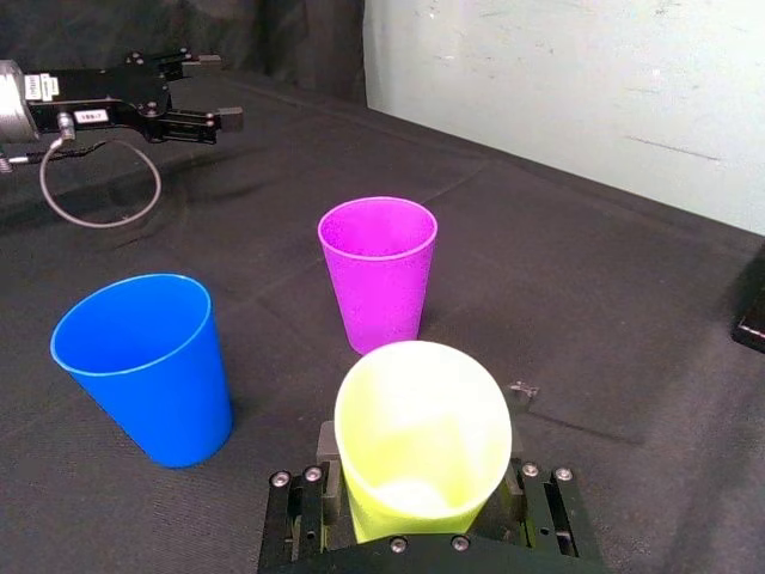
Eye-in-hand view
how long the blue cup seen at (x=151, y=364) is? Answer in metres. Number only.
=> 0.090
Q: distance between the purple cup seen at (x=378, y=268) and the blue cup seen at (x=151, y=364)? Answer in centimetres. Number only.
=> 10.8
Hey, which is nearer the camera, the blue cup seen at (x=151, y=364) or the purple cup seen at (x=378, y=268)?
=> blue cup
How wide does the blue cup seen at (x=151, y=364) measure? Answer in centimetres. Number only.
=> 5.9
